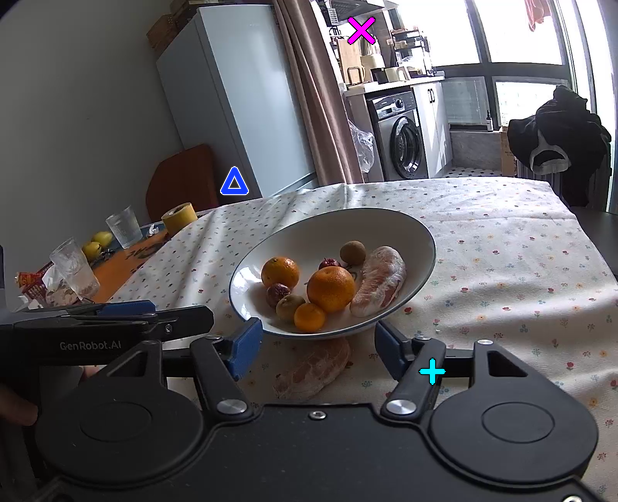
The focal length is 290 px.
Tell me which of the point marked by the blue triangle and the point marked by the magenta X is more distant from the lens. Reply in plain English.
The point marked by the magenta X.
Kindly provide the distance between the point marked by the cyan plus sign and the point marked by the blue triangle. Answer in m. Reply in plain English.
It's about 1.210 metres.
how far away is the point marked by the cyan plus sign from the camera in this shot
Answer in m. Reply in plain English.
The point marked by the cyan plus sign sits about 0.071 metres away.
